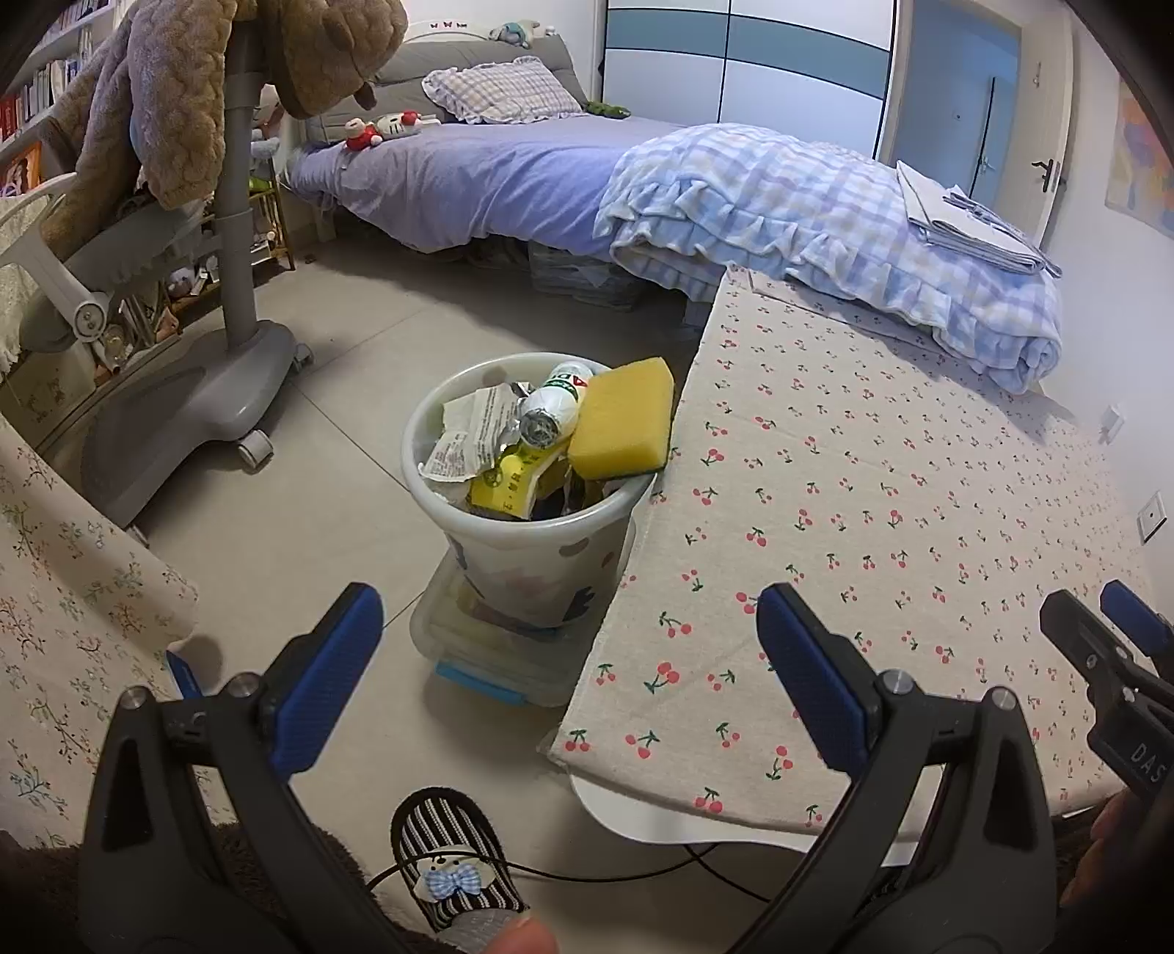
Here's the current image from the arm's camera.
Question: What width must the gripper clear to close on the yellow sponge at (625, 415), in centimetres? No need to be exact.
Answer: 6 cm.

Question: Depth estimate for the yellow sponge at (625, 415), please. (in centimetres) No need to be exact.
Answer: 28 cm.

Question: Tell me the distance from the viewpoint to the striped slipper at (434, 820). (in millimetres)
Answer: 329 mm.

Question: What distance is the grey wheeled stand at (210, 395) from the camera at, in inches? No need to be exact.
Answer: 25 in.

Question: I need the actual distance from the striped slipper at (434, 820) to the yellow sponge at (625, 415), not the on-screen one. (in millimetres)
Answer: 424 mm.

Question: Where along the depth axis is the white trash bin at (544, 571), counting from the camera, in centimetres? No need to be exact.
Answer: 31 cm.

